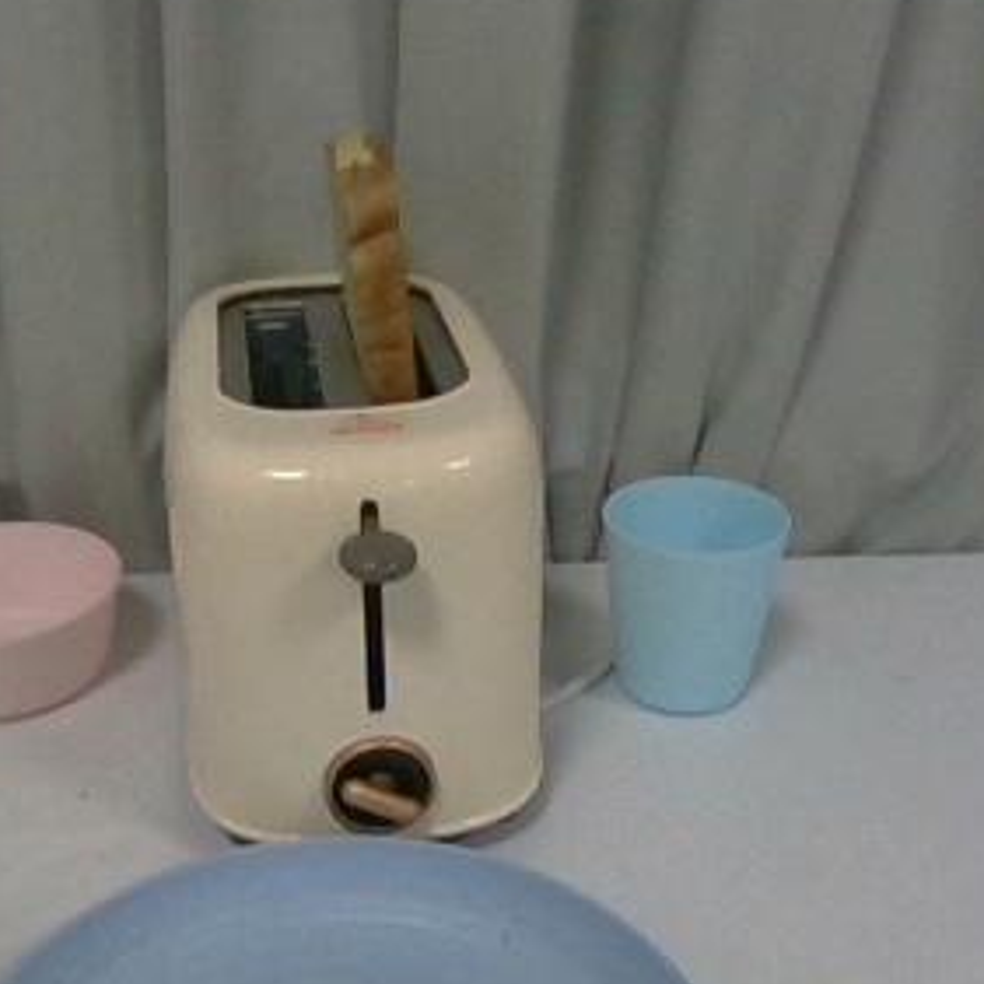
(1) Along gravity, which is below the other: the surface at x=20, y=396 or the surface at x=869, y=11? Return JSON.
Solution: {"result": "surface at x=20, y=396"}
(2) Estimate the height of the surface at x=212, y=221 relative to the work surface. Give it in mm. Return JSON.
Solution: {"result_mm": 189}
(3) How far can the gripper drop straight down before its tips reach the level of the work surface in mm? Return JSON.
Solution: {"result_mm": 268}
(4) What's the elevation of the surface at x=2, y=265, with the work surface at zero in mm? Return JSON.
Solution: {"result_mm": 173}
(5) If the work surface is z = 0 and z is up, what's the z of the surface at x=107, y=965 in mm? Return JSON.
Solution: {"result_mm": 16}
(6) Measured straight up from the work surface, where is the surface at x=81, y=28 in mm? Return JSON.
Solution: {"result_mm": 267}
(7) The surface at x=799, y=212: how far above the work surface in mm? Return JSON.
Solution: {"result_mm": 186}
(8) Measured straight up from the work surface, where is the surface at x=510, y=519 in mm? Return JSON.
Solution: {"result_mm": 134}
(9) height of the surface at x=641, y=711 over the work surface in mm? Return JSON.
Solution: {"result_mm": 0}
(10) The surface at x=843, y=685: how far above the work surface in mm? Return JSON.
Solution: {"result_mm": 0}
